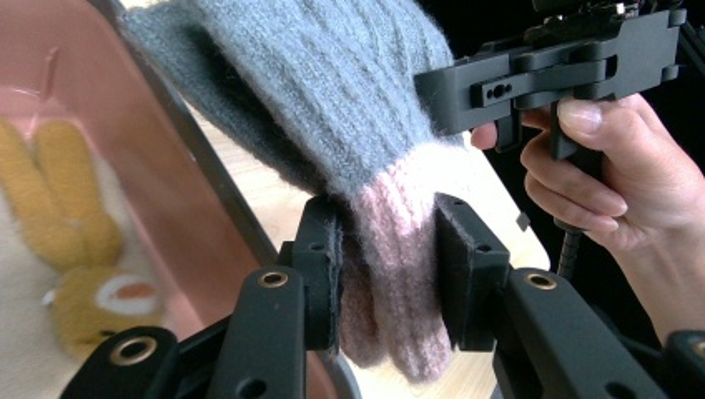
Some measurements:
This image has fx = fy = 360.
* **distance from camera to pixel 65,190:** 17.5 centimeters.
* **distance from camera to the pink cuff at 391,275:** 8.8 centimeters.
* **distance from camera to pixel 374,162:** 8.9 centimeters.
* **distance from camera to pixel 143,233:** 21.5 centimeters.
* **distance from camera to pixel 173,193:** 18.8 centimeters.
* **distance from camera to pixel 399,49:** 11.7 centimeters.
